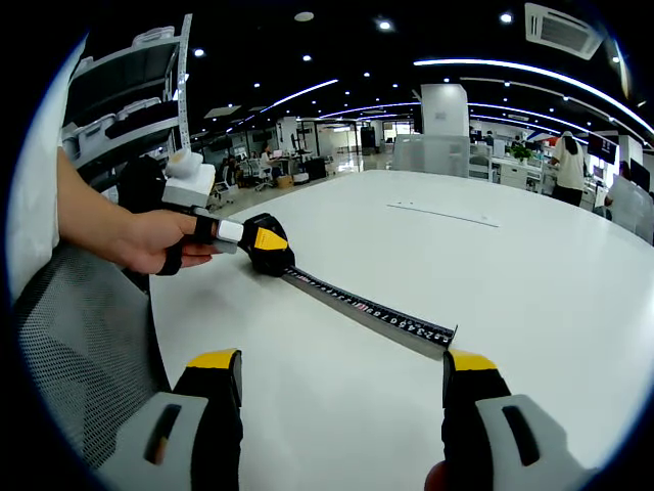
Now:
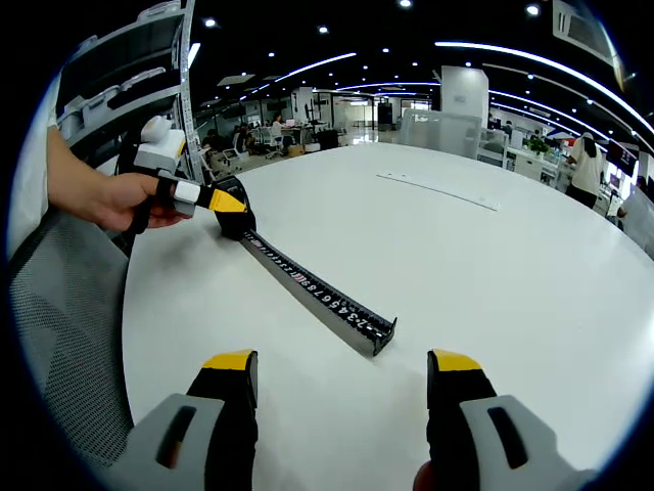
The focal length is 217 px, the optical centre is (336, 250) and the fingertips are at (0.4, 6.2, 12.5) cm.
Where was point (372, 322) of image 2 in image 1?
[437, 333]
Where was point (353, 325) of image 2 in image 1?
[424, 338]
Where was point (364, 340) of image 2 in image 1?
[436, 348]
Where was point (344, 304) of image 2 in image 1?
[410, 323]
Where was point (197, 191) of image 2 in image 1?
[241, 230]
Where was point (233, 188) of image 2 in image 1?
[275, 226]
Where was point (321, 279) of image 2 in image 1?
[382, 305]
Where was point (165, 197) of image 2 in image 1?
[202, 237]
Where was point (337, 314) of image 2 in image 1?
[409, 332]
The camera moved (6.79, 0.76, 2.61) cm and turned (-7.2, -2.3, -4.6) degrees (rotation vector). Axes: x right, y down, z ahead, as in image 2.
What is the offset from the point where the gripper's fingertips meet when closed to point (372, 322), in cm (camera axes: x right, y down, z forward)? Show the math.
In image 1: (437, 333)
Lens distortion: too large to triangulate
Depth ≈ 15.2 cm
Right of the camera ≈ 2.7 cm
Down from the camera ≈ 5.3 cm
From the fingertips = (right, down, depth) − fingertips = (2.7, 5.3, 15.2) − (0.4, 6.2, 12.5) = (2.3, -0.9, 2.7) cm
Would closing now pinch that exact spot? no
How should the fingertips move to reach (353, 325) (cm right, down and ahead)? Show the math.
In image 1: (424, 338)
Lens distortion: too large to triangulate
Depth ≈ 15.2 cm
Right of the camera = (x − centre x) × depth / focal length = (353 − 336) × 15.2 / 217 = 1.2 cm
Down from the camera = (y − centre y) × depth / focal length = (325 − 250) × 15.2 / 217 = 5.3 cm
From the fingertips = (right, down, depth) − fingertips = (1.2, 5.3, 15.2) − (0.4, 6.2, 12.5) = (0.8, -0.9, 2.7) cm
Would closing now pinch that exact spot? no
